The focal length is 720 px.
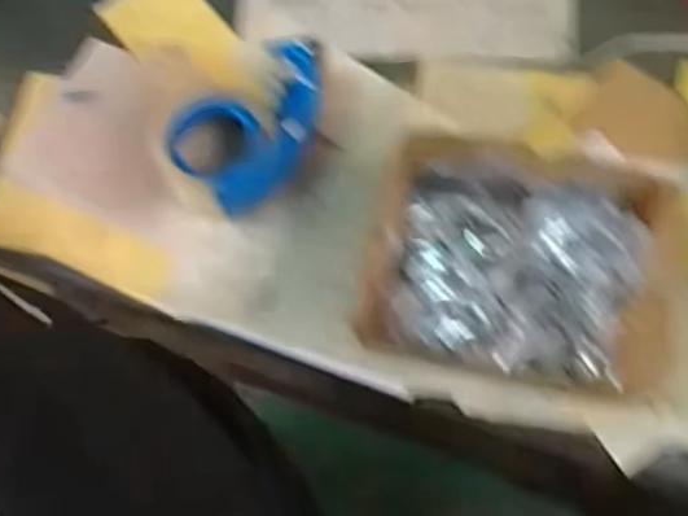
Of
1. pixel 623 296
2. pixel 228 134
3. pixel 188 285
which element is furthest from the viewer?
pixel 228 134

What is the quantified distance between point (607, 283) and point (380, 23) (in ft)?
0.994

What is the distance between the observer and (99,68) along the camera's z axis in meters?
0.653

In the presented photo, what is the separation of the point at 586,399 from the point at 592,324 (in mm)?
57

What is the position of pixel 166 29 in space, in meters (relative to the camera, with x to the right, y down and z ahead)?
(-0.158, -0.203, 0.653)

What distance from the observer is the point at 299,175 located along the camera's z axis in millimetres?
584

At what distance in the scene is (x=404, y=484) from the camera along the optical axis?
50.31 inches

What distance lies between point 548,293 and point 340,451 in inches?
26.53

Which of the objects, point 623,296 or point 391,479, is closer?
point 623,296

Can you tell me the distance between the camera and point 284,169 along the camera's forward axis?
574mm

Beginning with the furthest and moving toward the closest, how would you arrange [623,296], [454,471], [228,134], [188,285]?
[454,471], [228,134], [188,285], [623,296]

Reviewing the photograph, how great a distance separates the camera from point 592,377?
0.530 metres

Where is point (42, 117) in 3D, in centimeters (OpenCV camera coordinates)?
(-26.0, -12.1, 63.9)

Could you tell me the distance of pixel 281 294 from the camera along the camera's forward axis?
0.572 metres

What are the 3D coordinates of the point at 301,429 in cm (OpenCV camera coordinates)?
(-6.4, 26.0, 110.1)

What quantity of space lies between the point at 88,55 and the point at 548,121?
409 millimetres

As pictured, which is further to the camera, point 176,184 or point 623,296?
point 176,184

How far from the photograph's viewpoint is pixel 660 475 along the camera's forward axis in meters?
0.519

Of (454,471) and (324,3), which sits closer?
(324,3)

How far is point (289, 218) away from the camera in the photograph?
1.928ft

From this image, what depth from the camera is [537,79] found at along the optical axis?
2.033 feet

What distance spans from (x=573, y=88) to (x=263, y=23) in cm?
27.9

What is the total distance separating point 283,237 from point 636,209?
0.273 m
